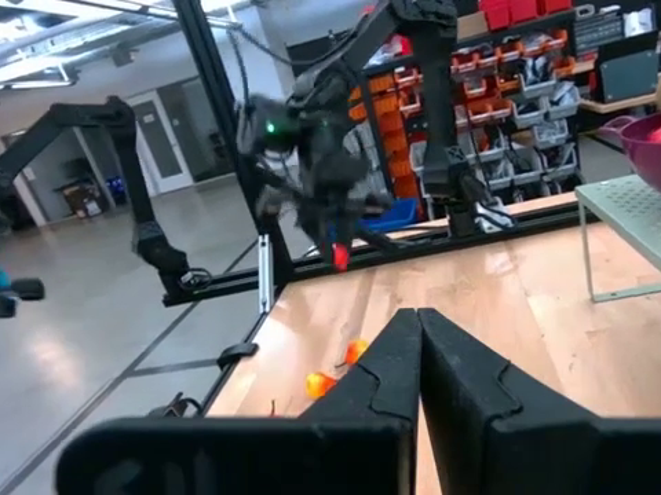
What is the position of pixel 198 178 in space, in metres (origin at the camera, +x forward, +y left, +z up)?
(5.224, 1.478, 0.790)

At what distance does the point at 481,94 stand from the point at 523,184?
0.561 m

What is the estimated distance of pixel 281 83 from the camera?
5104 millimetres

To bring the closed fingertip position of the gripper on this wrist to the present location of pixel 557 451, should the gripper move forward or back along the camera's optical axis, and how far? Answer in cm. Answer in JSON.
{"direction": "back", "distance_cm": 6.9}

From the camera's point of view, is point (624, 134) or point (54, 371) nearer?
point (624, 134)

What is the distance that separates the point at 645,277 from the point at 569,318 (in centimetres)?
13.1

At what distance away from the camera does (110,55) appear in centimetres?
511.2

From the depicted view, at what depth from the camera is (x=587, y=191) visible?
464mm

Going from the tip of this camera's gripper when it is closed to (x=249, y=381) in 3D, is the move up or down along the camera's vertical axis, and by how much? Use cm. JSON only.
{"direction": "down", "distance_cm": 16.3}

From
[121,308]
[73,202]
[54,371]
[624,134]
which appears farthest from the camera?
[73,202]

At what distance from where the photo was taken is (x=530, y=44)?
7.271 feet

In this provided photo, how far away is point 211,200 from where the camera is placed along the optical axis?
16.961 feet

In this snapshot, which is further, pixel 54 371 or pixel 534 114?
pixel 54 371

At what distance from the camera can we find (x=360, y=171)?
557 mm

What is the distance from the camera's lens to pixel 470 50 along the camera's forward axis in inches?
91.44

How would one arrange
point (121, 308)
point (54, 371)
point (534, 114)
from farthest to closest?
point (121, 308), point (54, 371), point (534, 114)

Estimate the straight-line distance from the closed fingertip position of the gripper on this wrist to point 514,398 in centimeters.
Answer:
4.8

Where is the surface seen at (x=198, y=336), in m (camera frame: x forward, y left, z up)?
(2.974, 0.844, -0.577)

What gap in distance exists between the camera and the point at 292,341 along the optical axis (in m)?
0.681

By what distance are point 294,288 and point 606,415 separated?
0.601m

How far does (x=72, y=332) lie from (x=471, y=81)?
3.537 meters

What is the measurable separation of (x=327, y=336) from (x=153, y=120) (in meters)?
5.083

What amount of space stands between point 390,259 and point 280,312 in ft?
0.755

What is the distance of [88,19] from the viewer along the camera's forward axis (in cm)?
498.6

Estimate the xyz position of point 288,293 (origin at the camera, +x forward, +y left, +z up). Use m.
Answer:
(0.870, 0.078, -0.089)

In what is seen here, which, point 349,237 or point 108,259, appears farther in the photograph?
point 108,259

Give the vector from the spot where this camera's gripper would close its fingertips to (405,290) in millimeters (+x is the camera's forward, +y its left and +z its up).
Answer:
(618, -104, -52)
